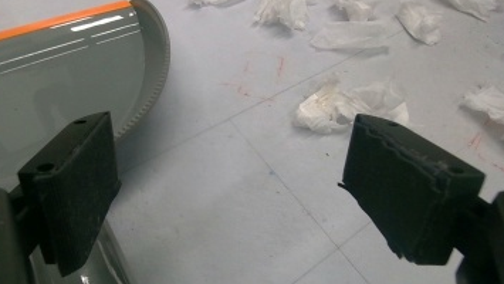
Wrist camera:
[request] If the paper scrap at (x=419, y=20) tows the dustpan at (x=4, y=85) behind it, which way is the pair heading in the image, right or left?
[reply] Right
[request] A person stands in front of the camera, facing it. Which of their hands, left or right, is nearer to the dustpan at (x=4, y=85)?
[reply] Right
